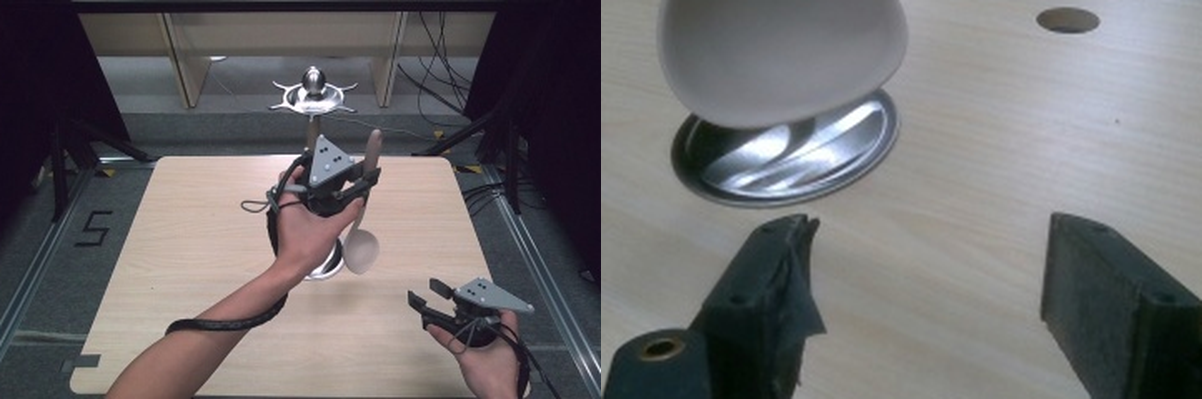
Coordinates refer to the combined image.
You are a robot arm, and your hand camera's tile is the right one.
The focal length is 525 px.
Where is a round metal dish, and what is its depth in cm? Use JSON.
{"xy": [787, 148], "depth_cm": 32.5}
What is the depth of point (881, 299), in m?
0.245
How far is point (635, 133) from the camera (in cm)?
35.9
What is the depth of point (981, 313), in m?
0.235
